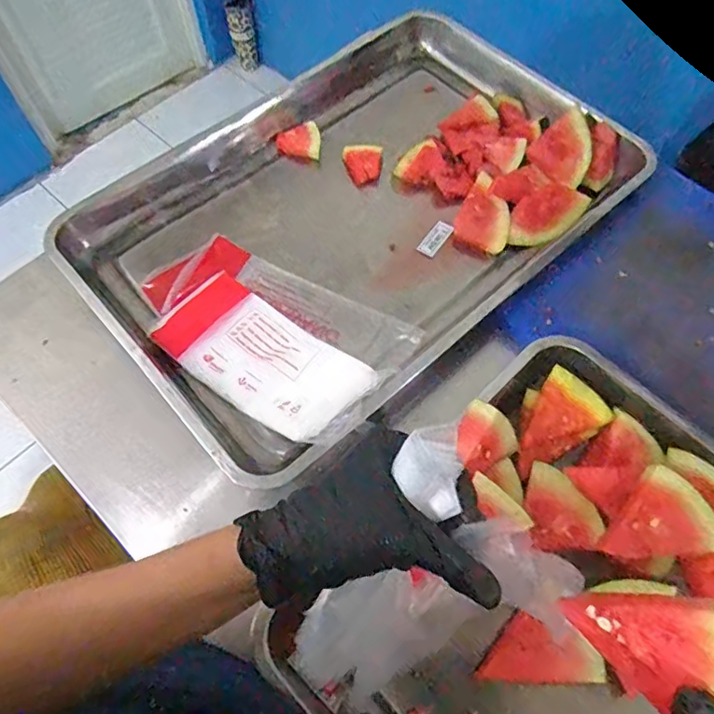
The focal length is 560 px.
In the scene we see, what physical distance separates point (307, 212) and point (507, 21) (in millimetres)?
399

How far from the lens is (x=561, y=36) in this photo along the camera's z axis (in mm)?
770

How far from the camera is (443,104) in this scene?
74.7 cm

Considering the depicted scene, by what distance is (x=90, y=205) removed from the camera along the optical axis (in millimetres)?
620

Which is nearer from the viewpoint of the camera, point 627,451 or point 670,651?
point 670,651

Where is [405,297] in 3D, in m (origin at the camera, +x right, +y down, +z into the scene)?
(0.053, -0.065, 0.613)

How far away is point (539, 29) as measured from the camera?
2.529 ft

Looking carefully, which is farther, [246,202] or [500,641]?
[246,202]

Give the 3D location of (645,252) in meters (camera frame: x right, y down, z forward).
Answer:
(0.310, -0.112, 0.604)

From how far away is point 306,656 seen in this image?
16.06 inches

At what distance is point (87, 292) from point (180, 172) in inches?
6.99

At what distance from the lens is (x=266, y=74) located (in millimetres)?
684

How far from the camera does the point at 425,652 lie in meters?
0.436

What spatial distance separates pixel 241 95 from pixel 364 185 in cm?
18.1

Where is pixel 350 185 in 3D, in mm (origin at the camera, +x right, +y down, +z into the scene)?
(-8, -213, 695)

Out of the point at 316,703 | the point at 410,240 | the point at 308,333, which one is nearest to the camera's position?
the point at 316,703

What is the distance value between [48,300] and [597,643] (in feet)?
2.004

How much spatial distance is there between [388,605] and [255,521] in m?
0.181

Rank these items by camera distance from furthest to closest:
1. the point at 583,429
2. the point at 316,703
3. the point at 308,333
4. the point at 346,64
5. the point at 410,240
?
the point at 346,64 → the point at 410,240 → the point at 308,333 → the point at 583,429 → the point at 316,703

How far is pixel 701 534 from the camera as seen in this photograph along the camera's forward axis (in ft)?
1.378

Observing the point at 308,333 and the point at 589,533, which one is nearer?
the point at 589,533

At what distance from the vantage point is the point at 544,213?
62.0 cm

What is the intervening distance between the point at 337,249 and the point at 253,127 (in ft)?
0.652
